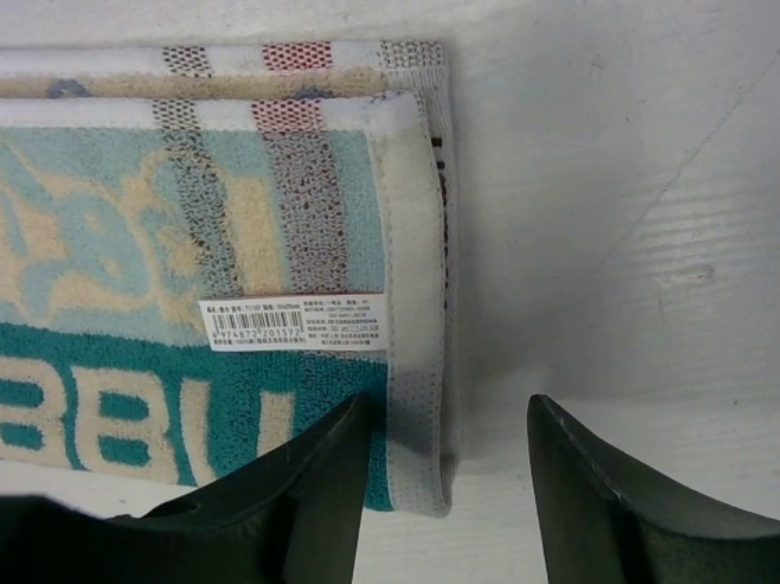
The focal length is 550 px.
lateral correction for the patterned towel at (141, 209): Left.
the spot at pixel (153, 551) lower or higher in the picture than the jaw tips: Lower.
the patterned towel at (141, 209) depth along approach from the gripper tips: 1.5 in.
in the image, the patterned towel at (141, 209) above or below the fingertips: Above.
